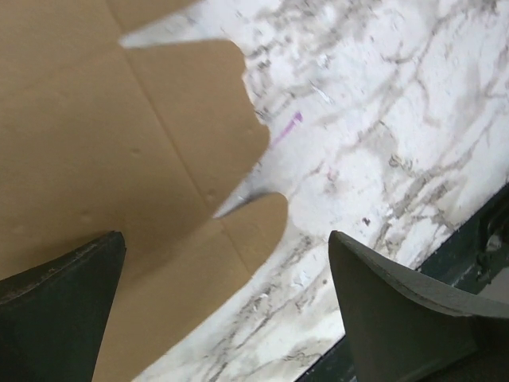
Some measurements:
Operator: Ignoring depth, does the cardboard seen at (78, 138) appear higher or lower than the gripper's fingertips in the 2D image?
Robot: higher
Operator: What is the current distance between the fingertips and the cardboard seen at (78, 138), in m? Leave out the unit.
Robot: 0.071
